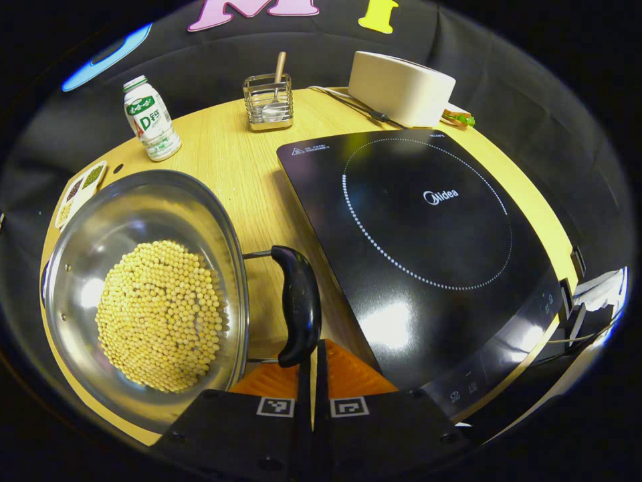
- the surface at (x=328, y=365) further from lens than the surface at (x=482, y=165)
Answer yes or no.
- No.
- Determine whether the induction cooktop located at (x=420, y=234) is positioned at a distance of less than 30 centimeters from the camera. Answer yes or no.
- Yes.
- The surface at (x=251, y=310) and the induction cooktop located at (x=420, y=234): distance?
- About 16.0 centimeters.
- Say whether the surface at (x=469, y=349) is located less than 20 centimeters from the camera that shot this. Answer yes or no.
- Yes.
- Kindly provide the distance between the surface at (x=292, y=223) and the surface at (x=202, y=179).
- About 15.6 centimeters.
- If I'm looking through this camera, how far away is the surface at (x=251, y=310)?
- About 16.8 centimeters.
